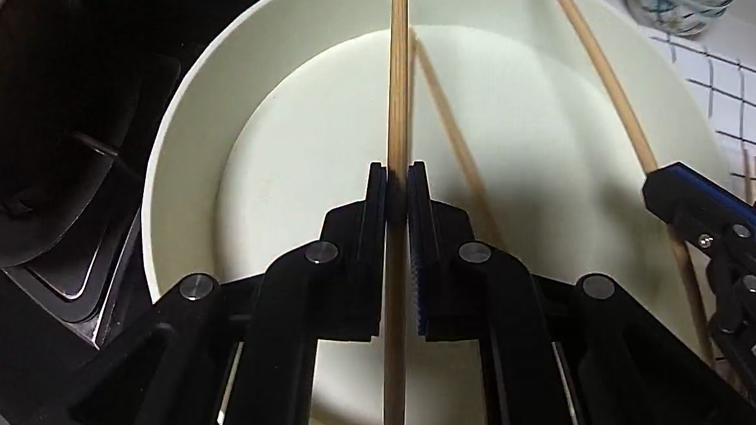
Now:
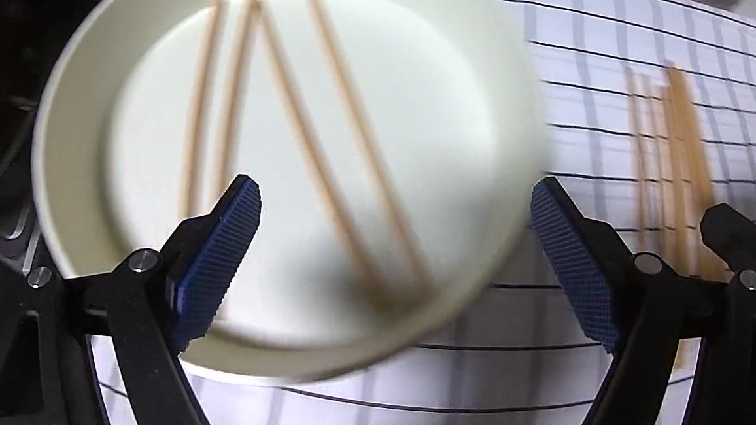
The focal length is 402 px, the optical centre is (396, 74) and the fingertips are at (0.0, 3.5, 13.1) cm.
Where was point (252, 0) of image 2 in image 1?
[405, 39]
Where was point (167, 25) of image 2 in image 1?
[297, 57]
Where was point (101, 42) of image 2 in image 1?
[224, 72]
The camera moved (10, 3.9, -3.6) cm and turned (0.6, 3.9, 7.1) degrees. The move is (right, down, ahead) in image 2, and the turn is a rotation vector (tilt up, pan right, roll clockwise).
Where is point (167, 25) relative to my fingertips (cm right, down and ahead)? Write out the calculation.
Match in image 1: (297, 57)
Lens distortion: too large to triangulate
Estimated depth ≈ 27.6 cm
Right of the camera ≈ -17.9 cm
Down from the camera ≈ -3.8 cm
From the fingertips = (right, down, depth) − fingertips = (-17.9, -3.8, 27.6) − (0.0, 3.5, 13.1) = (-17.9, -7.3, 14.5) cm
Between the fingers? no
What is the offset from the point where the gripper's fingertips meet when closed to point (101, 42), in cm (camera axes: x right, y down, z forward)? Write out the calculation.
Match in image 1: (224, 72)
Lens distortion: too large to triangulate
Estimated depth ≈ 22.3 cm
Right of the camera ≈ -20.4 cm
Down from the camera ≈ -2.2 cm
From the fingertips = (right, down, depth) − fingertips = (-20.4, -2.2, 22.3) − (0.0, 3.5, 13.1) = (-20.4, -5.7, 9.2) cm
Between the fingers? no
